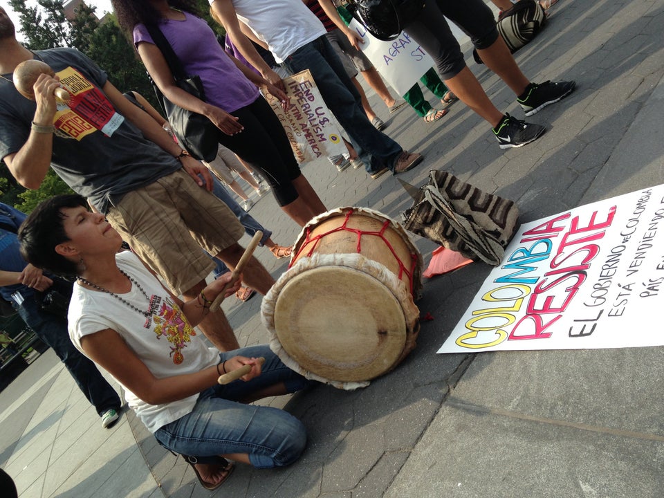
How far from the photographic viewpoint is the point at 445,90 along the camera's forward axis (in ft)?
16.6

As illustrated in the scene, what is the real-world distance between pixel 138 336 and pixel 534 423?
154 cm

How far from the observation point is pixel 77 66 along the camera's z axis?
2.60 metres

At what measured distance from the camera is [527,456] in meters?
1.50

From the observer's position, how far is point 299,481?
206cm

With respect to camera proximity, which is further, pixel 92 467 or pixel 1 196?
pixel 1 196

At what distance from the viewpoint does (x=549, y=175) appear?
9.10ft

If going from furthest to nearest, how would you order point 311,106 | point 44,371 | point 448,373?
1. point 44,371
2. point 311,106
3. point 448,373

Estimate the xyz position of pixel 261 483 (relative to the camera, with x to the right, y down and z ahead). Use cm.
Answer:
(-31, 102, 220)

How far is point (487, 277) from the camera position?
2375mm

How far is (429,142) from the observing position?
174 inches

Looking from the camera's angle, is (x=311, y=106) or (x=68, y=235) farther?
(x=311, y=106)

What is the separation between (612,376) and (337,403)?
3.89 feet

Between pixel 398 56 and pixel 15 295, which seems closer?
pixel 15 295

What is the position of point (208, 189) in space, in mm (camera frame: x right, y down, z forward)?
(-702, -336, 2896)

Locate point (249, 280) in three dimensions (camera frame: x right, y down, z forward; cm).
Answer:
(-49, 19, 303)

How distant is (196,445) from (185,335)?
49 centimetres

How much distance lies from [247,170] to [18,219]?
13.9 feet

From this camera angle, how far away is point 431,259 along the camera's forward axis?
2881 millimetres

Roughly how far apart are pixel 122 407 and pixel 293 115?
253 cm

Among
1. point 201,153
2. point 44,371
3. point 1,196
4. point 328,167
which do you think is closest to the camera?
point 201,153

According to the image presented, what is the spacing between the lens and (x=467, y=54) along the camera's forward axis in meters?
5.69

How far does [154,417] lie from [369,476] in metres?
0.99
